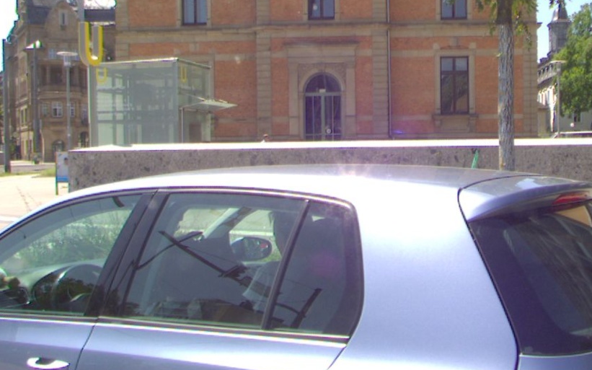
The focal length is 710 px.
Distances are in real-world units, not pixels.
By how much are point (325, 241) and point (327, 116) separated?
118ft

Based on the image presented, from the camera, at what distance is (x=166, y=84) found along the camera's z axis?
25086 mm

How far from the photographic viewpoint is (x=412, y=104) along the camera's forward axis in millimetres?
32784

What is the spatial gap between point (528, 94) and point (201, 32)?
616 inches

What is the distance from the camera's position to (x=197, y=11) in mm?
34412

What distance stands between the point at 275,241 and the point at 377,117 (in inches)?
1161

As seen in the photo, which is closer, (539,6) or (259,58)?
(539,6)

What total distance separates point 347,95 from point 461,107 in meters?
8.35

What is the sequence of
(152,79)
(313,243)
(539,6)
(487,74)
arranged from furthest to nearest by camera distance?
1. (487,74)
2. (152,79)
3. (539,6)
4. (313,243)

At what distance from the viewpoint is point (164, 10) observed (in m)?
34.4

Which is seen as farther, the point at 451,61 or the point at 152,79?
the point at 451,61

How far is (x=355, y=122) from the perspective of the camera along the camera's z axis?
106ft

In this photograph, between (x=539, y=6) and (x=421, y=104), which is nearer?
(x=539, y=6)

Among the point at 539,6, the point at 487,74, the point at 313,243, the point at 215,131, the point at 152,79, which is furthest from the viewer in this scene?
the point at 215,131

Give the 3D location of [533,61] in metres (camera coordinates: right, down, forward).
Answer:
(11.02, -5.49, 31.80)

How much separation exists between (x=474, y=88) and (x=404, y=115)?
11.5 ft

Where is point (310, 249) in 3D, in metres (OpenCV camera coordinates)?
(0.07, 0.29, 3.34)

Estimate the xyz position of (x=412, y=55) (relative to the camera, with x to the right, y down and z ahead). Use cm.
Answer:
(549, -584, 3267)

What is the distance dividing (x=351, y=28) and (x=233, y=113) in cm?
687

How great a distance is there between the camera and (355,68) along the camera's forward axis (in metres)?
32.3

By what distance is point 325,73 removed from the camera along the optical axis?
32747 millimetres

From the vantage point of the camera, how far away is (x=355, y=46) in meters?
32.0

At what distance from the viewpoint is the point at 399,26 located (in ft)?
107
